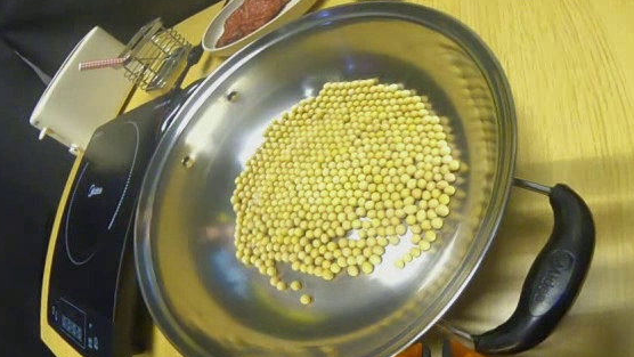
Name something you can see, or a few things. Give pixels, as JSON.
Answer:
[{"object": "black induction cooktop", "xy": [94, 211]}, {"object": "small wire basket", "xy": [157, 55]}, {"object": "white toaster", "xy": [79, 97]}, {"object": "steel pot", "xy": [209, 291]}]

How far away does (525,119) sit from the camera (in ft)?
0.693

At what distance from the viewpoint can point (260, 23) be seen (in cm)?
44.8

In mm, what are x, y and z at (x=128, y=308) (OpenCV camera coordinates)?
(-203, 139, 316)

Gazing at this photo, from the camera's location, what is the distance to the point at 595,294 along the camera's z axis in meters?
0.139

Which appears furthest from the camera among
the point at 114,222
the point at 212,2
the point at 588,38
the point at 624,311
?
the point at 212,2

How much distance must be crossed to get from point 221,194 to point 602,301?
281 millimetres

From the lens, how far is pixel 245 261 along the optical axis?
0.840 ft

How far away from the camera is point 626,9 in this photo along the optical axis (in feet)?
0.657

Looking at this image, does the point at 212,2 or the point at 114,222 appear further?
the point at 212,2

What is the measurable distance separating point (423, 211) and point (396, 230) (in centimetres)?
2.1

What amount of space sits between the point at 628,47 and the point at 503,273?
222 mm

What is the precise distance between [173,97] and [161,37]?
0.233m

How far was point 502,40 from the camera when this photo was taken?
0.835 ft

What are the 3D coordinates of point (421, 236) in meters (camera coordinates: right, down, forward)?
(0.057, 0.037, 0.195)

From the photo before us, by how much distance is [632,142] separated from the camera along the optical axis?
0.527 feet

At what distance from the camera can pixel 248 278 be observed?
0.810ft

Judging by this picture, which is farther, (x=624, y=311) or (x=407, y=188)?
(x=407, y=188)
